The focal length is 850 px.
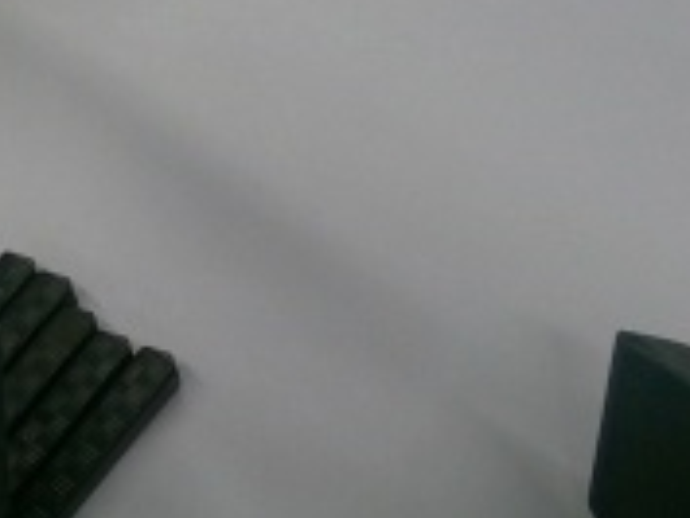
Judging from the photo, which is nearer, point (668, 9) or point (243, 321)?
point (243, 321)

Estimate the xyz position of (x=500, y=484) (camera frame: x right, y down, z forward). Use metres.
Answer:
(0.020, 0.030, 0.115)

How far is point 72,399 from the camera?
0.360ft

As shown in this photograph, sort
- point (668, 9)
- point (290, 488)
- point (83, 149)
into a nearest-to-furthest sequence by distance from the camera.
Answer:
point (290, 488)
point (83, 149)
point (668, 9)

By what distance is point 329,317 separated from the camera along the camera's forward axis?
0.124m

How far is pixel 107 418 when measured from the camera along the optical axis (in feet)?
0.358

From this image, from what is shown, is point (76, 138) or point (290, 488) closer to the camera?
point (290, 488)

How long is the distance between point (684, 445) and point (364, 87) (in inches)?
3.25

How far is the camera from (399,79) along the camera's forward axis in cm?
14.6

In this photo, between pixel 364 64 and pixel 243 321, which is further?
pixel 364 64

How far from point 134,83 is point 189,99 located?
0.010 m

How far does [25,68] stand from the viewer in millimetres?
142

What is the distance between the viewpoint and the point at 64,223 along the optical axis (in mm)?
128

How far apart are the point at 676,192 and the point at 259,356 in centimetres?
6.9

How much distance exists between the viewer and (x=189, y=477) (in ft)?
0.364

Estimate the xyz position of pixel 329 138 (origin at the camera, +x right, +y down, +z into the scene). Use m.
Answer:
(-0.003, -0.019, 0.139)

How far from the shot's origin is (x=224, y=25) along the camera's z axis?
0.490ft

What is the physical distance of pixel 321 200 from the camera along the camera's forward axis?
13.3 cm

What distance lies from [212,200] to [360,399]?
0.128ft

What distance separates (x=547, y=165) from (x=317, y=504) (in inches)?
2.56

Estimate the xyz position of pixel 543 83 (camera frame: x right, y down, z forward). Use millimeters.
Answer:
(32, -29, 148)

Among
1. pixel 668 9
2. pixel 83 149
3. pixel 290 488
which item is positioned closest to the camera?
pixel 290 488

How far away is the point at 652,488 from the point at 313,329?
52mm
